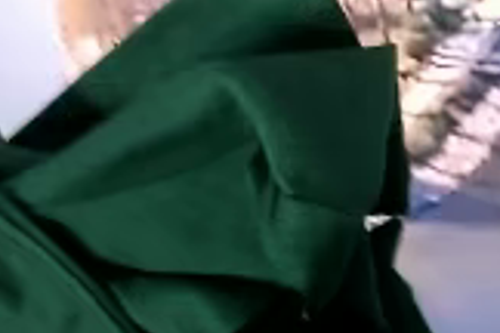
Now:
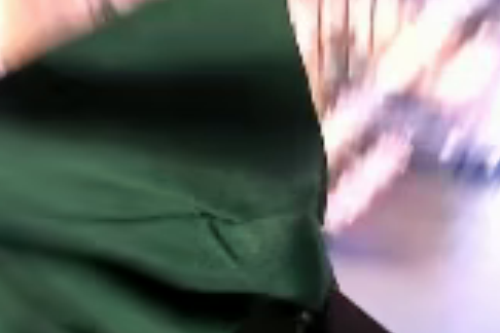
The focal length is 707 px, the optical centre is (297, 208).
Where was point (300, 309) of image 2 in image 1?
on the gripper
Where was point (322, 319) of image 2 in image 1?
on the gripper
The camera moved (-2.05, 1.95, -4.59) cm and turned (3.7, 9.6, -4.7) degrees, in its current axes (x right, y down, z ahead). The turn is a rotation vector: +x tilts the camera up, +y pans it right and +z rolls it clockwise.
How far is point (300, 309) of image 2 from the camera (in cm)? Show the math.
Match in image 1: it moves with the camera, so can't triangulate
Estimated depth ≈ 14.6 cm
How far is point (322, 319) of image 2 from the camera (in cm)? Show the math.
Match in image 1: it moves with the camera, so can't triangulate
Estimated depth ≈ 14.4 cm
